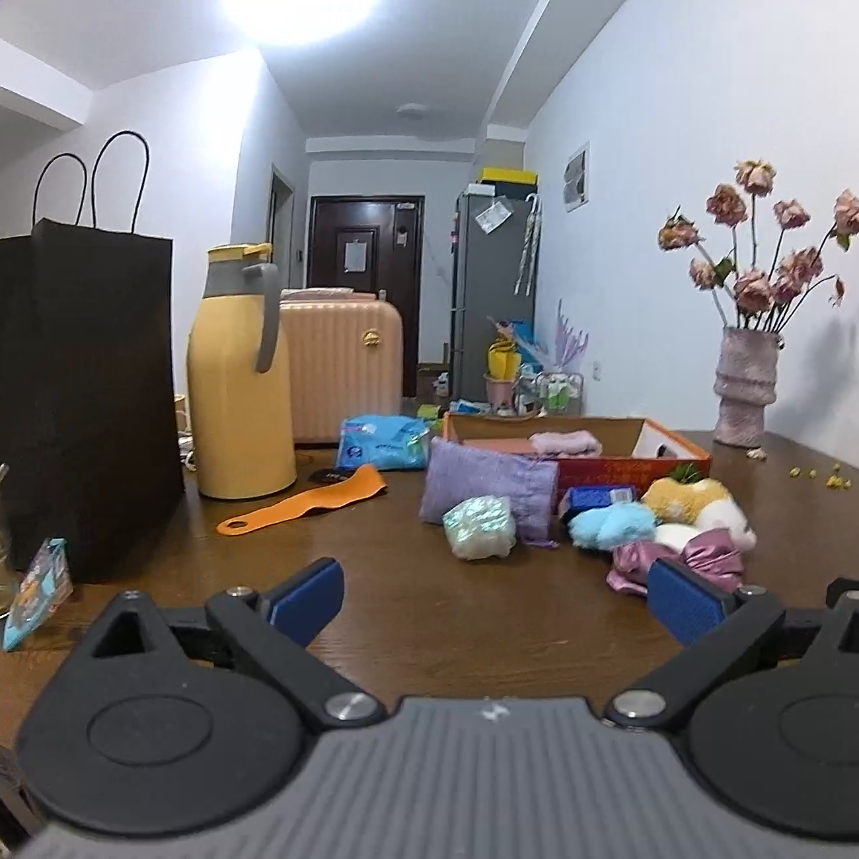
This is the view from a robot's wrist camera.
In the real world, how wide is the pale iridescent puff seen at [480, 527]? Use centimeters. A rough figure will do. 7 centimeters wide.
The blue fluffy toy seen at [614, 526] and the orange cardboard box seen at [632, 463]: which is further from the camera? That's the orange cardboard box.
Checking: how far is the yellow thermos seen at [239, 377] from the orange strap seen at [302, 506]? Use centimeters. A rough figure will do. Somewhere around 17 centimeters.
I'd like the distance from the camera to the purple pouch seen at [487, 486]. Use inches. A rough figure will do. The depth is 19 inches.
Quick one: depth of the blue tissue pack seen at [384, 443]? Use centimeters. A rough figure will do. Somewhere near 68 centimeters.
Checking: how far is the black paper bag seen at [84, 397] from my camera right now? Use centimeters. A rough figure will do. Estimated at 33 centimeters.
